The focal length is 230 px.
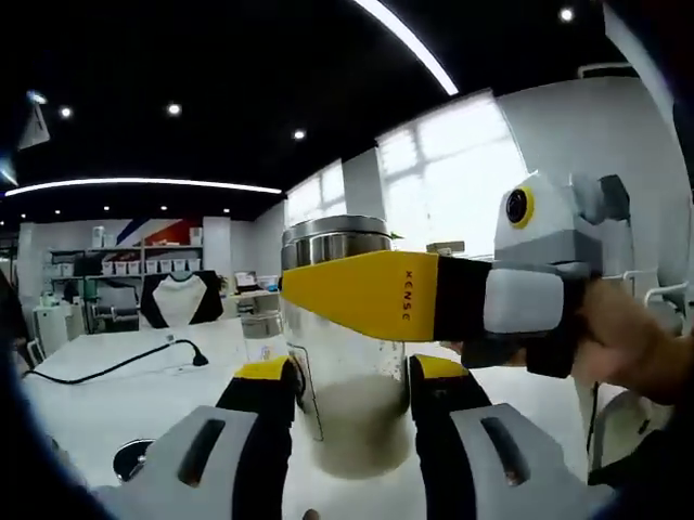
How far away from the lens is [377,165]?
109.83 inches

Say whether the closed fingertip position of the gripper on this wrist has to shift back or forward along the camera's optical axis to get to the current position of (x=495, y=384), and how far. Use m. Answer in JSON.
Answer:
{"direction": "forward", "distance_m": 0.090}

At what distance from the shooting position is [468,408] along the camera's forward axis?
5.7cm

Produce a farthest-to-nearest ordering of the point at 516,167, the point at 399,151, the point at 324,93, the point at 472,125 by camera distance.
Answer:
the point at 399,151 > the point at 324,93 > the point at 472,125 > the point at 516,167

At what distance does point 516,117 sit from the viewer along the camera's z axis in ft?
5.03

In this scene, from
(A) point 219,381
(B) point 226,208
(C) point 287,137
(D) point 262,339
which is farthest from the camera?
(B) point 226,208

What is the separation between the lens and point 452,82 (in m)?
1.54

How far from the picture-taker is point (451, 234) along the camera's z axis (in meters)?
2.23

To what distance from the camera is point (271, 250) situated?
475.0cm

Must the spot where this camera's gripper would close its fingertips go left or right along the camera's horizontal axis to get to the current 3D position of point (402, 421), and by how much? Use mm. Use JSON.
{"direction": "right", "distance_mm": 25}

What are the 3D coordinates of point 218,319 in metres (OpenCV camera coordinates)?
(-0.648, 0.293, 0.922)

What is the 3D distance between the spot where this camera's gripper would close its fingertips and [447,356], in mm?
295

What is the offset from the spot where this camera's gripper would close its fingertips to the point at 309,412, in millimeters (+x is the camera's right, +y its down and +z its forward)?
(-16, 16, -44)

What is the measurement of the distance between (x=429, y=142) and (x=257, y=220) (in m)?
4.39

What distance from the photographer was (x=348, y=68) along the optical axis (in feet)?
5.84

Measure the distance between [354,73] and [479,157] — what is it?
1.61 m

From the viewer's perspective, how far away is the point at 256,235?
522.1 cm

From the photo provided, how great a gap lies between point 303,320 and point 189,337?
2.565ft

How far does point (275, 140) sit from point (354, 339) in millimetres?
3579

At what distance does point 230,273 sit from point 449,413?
205.44 inches

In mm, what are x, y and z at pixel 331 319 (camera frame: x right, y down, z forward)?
(-6, 17, 63)

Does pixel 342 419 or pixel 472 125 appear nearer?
pixel 342 419

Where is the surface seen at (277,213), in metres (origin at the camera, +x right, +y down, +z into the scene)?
(-1.637, -0.932, 4.591)

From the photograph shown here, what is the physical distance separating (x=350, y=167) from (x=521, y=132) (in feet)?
7.61

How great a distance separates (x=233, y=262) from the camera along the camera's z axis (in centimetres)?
460.6

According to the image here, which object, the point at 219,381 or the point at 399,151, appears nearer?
the point at 219,381
